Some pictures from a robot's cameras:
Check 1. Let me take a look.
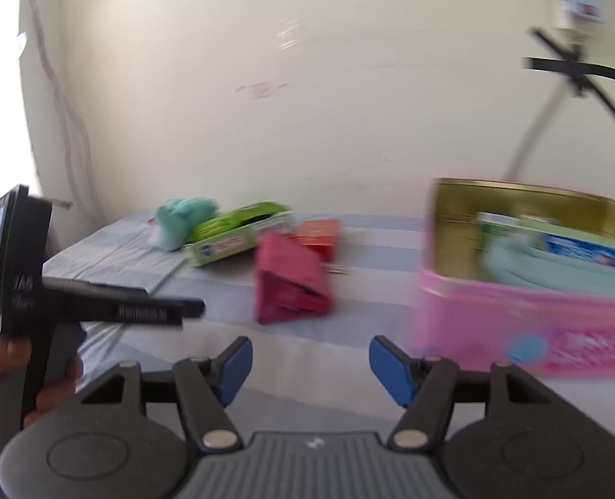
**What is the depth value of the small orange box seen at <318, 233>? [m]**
The depth of the small orange box seen at <318, 233> is 0.395 m.

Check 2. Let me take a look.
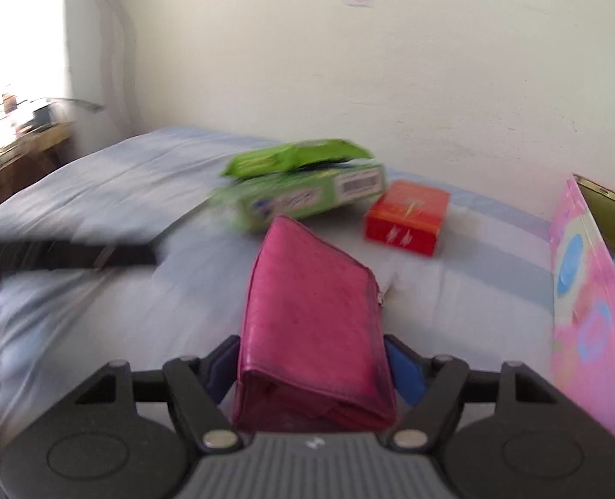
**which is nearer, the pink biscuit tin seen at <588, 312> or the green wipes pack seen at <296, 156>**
The pink biscuit tin seen at <588, 312> and the green wipes pack seen at <296, 156> differ in depth, and the closer of them is the pink biscuit tin.

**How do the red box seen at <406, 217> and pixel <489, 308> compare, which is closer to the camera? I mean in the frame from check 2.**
Comparing the red box seen at <406, 217> with pixel <489, 308>, the nearer to the camera is pixel <489, 308>.

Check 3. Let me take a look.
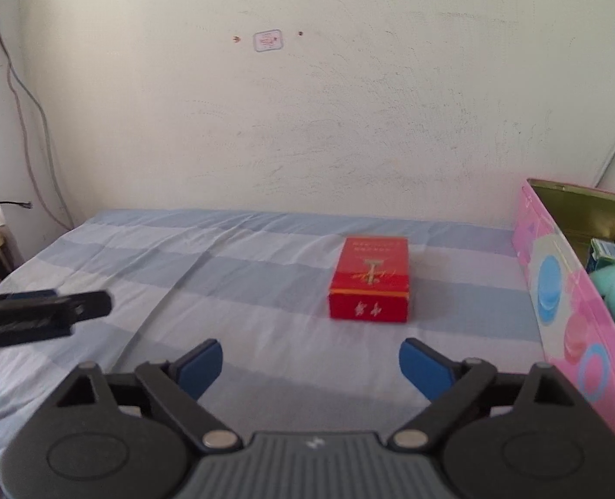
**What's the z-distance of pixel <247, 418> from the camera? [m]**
From the viewpoint of this photo, pixel <247, 418> is 0.157 m away.

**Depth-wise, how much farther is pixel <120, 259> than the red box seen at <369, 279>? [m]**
Relative to the camera, pixel <120, 259> is deeper than the red box seen at <369, 279> by 0.122 m.

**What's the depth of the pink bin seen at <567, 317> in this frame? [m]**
The camera sees the pink bin seen at <567, 317> at a depth of 0.134 m.

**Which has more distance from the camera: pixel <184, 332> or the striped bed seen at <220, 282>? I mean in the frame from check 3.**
Of the striped bed seen at <220, 282> and pixel <184, 332>, the more distant from the viewpoint is the striped bed seen at <220, 282>.

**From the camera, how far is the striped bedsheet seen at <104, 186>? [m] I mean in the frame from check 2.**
Relative to the camera, the striped bedsheet seen at <104, 186> sits at a depth of 0.327 m.

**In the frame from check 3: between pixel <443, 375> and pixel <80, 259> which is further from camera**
When pixel <443, 375> and pixel <80, 259> are compared by camera distance, the farther is pixel <80, 259>.

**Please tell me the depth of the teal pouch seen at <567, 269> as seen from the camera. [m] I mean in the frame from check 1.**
Looking through the camera, the teal pouch seen at <567, 269> is about 0.242 m away.

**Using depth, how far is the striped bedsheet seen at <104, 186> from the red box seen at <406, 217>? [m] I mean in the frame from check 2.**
The distance of the striped bedsheet seen at <104, 186> from the red box seen at <406, 217> is about 0.335 m.

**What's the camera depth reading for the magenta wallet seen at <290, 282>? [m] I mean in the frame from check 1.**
The z-distance from the camera to the magenta wallet seen at <290, 282> is 0.272 m.

